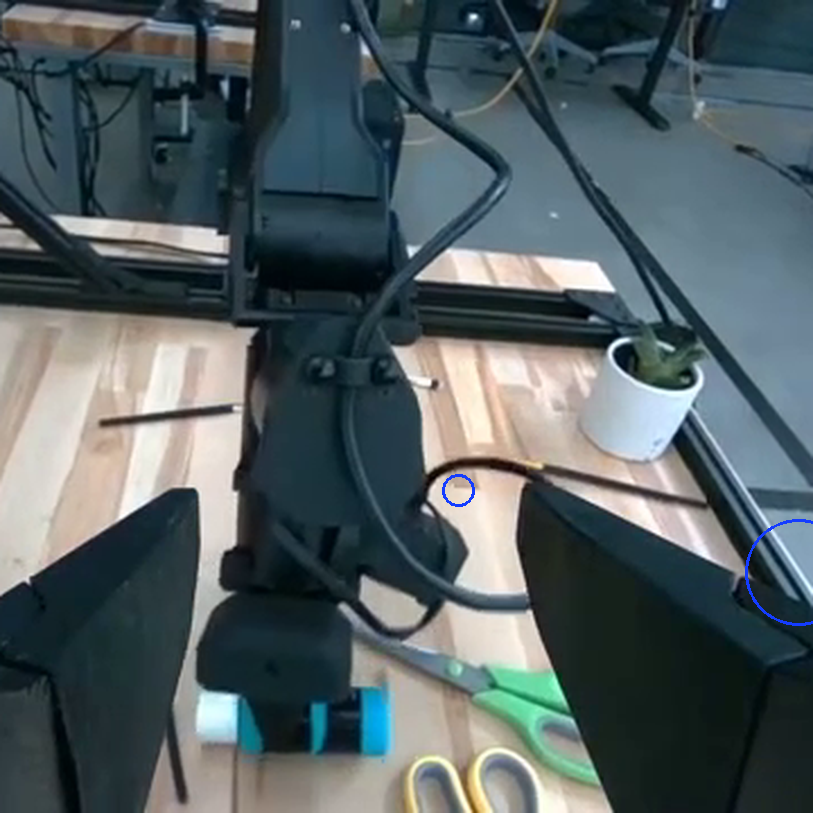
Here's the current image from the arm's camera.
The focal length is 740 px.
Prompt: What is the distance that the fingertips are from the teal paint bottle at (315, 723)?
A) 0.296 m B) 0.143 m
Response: A

